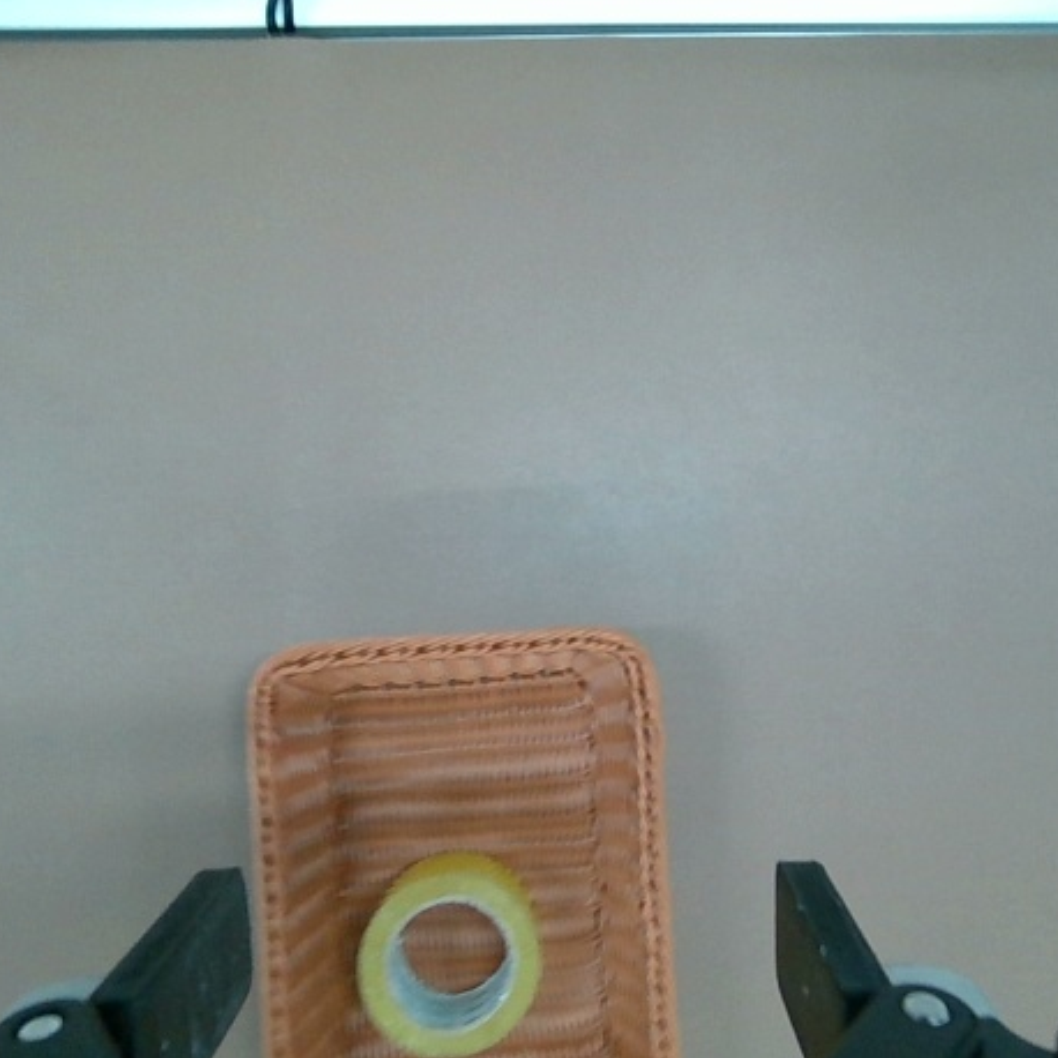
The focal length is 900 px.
**Question:** distance the basket at 511,747 and the tape at 430,1022
Use inches. Answer in JSON.
**Answer:** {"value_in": 7}

**Question:** narrower than 9 inches, the tape? Answer in JSON.
**Answer:** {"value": true}

**Question:** How far from the camera would you say the basket is? Use inches. Answer in JSON.
**Answer:** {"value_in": 23}

